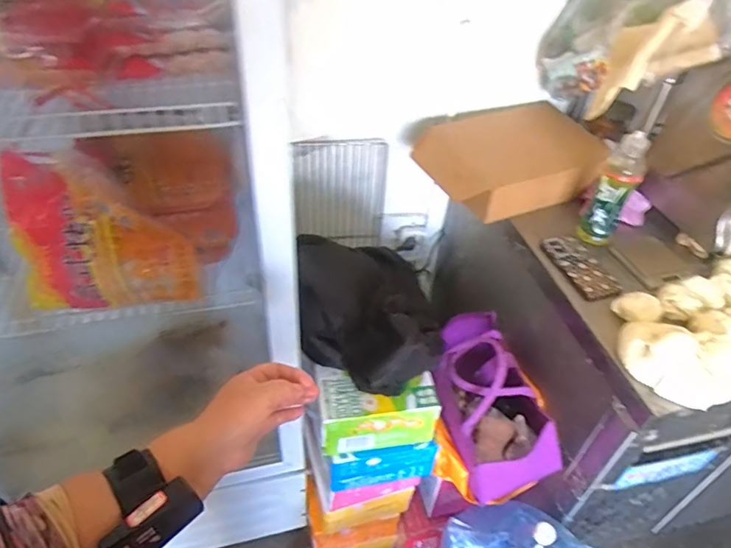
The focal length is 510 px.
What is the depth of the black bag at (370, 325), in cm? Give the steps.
Opposite edges: (371, 246), (372, 394)
Real size: about 26.2 cm
Apparent size = sqrt((372 - 371)^2 + (394 - 246)^2) = 148 px
Distance from the camera = focal length * real size / apparent size = 510 * 26.2 / 148 = 90.3 cm
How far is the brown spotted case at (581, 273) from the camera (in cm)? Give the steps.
Opposite edges: (551, 237), (608, 298)
Real size: about 15.9 cm
Apparent size = sqrt((608 - 551)^2 + (298 - 237)^2) = 83 px
Distance from the camera = focal length * real size / apparent size = 510 * 15.9 / 83 = 97.7 cm
